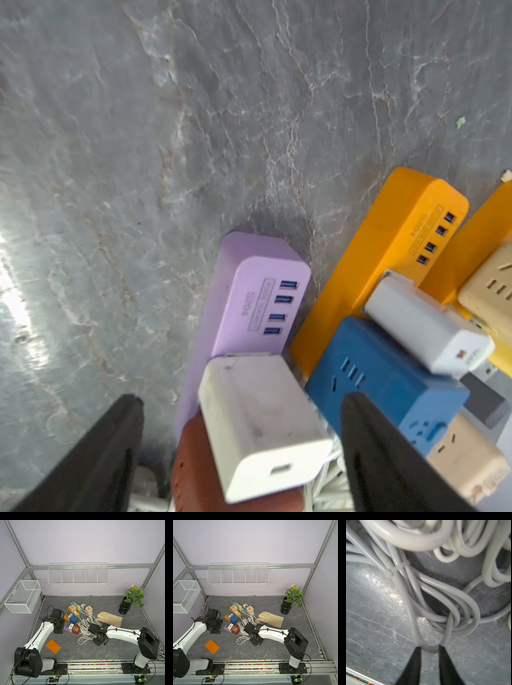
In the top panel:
- How far are the gripper fingertips from the blue cube socket seen at (375, 384)? I need it in inches.
= 4.4
- Quick check: the purple power strip seen at (250, 300) or the orange power strip seen at (385, 252), which is closer to the claw?
= purple power strip
- I need the approach-axis distance from the fingertips to the red-brown cube socket seen at (197, 468). I need it in inches.
= 1.4
